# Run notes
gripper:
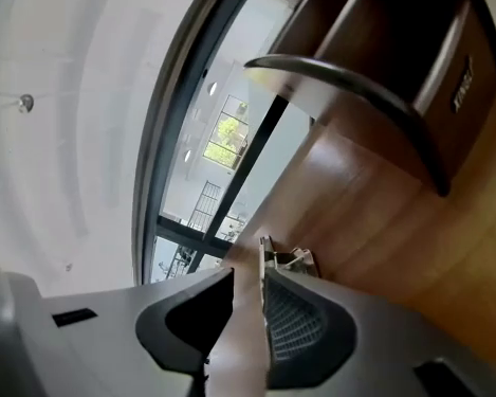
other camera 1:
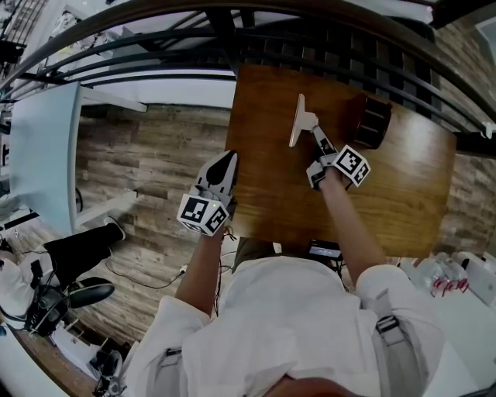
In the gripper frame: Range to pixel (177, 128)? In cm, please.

31.0 cm

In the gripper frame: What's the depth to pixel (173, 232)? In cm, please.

50.5 cm

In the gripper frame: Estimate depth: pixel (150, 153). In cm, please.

31.6 cm

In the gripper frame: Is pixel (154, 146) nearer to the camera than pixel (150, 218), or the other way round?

pixel (154, 146)

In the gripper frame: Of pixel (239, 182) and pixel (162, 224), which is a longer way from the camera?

pixel (162, 224)

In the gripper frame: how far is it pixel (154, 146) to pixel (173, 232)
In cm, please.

30.2 cm

